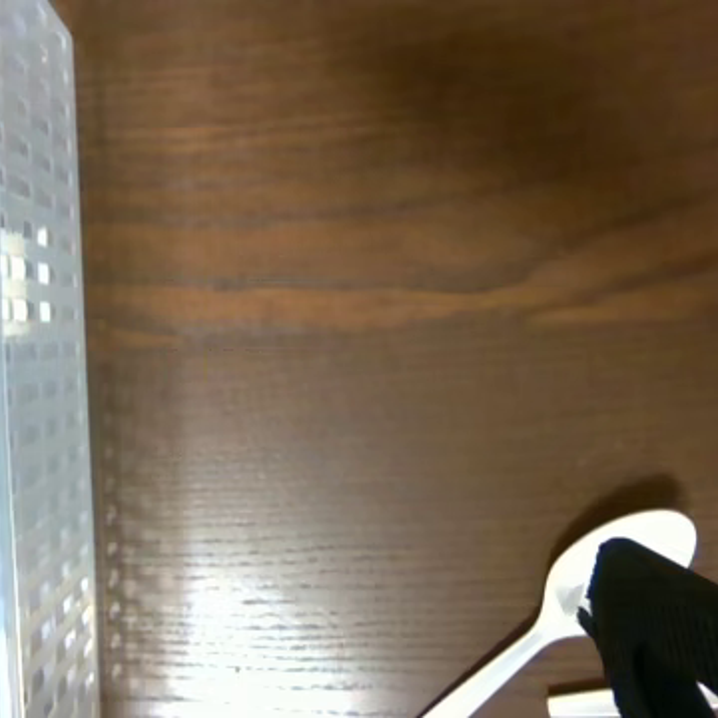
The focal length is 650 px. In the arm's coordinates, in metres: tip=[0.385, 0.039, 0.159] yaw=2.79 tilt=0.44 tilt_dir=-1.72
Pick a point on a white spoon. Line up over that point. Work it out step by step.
White spoon: pixel (663, 529)
Spot straight below the gripper: (313, 443)
Error right in the image ≈ 0.131 m
Error up in the image ≈ -0.028 m
Image right, in the arm's axes = (cos(yaw), sin(yaw)) = (cos(2.79), sin(2.79)) = (-0.939, 0.344)
Image up, in the arm's axes = (-sin(yaw), cos(yaw)) = (-0.344, -0.939)
Move = error right * image right + error up * image up = 0.131 * (-0.939, 0.344) + (-0.028) * (-0.344, -0.939) = (-0.113, 0.071) m
Goal = tip + move = (0.385, 0.039) + (-0.113, 0.071) = (0.272, 0.110) m
Length of the move = sqrt((-0.113)^2 + 0.071^2) = 0.133 m
Lined up to begin with (within 0.02 m)? 0.133 >= 0.02, so no
